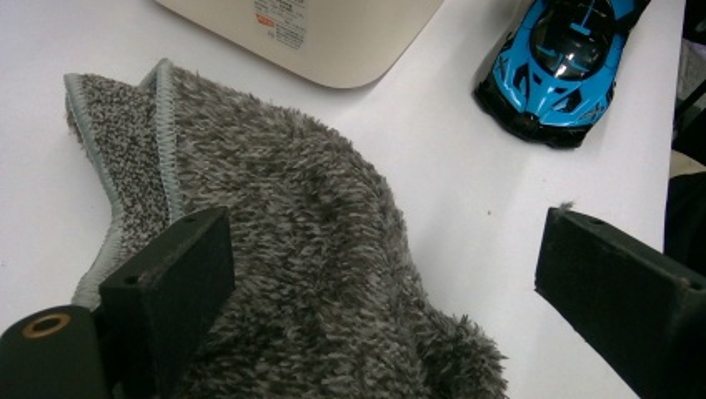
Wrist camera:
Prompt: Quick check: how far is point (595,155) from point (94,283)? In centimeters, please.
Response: 24.0

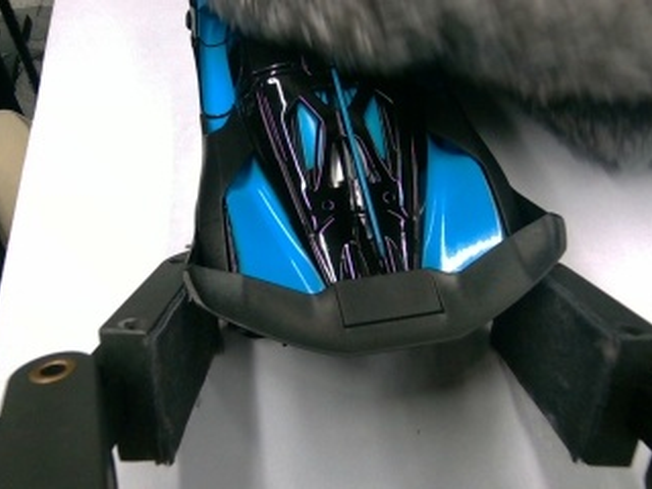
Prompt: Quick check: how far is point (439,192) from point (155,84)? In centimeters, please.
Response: 10.7

